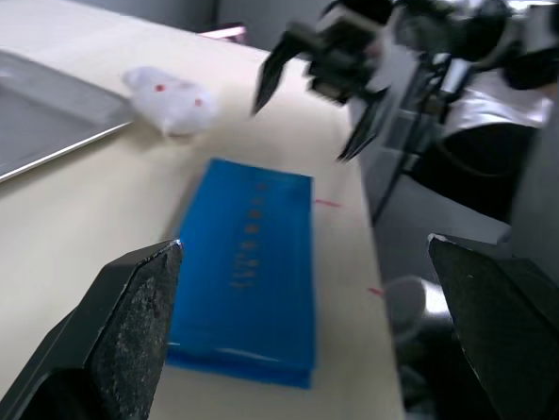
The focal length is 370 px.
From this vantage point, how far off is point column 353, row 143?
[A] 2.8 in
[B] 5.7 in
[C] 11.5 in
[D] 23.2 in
C

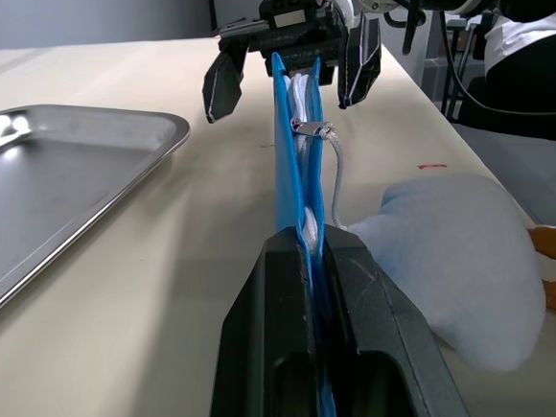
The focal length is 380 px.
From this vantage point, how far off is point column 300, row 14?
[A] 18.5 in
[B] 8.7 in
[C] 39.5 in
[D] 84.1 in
B

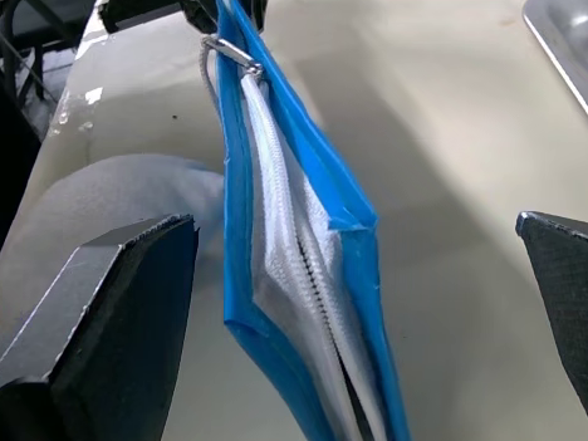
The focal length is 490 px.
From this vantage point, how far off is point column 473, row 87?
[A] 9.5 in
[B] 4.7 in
A

